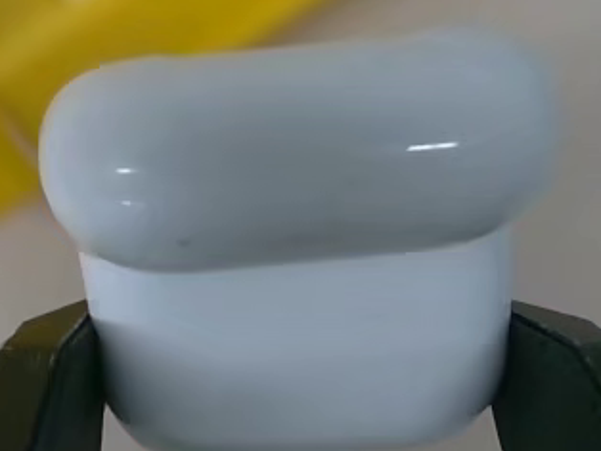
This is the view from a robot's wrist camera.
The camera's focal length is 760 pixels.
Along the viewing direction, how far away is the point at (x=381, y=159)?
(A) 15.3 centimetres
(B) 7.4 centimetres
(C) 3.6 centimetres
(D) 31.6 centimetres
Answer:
B
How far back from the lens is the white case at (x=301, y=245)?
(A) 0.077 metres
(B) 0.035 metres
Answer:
A
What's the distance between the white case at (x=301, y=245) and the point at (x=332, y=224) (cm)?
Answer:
0.4 centimetres
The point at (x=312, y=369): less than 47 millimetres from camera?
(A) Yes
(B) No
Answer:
B
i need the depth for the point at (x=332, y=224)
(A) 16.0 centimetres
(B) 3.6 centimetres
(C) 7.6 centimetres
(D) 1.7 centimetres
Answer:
C
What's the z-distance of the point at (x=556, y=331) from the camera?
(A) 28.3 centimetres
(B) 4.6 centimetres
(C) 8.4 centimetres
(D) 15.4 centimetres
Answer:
C
